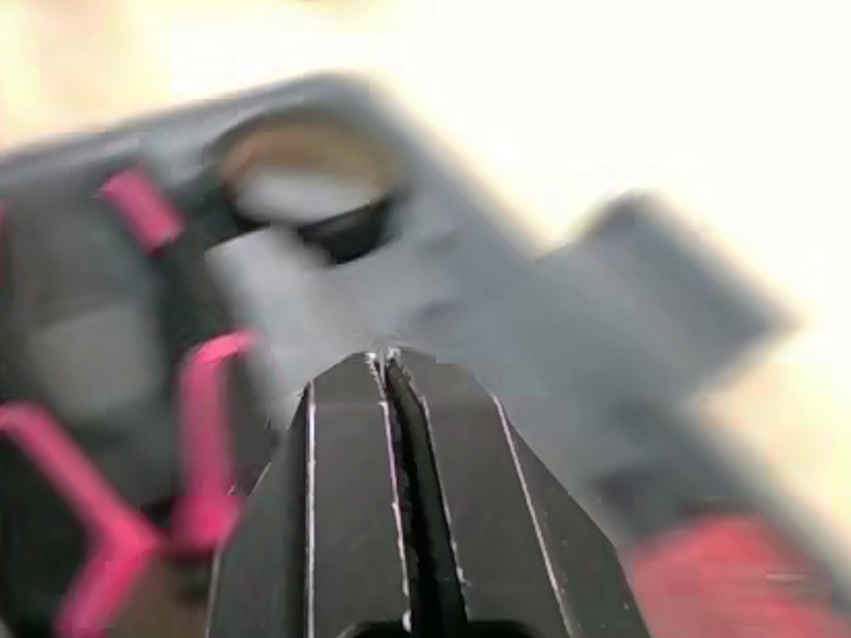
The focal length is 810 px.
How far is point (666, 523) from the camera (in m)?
0.123
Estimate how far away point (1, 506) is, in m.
0.119
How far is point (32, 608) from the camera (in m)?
0.109
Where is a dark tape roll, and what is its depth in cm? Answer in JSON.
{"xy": [306, 143], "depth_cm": 18.2}
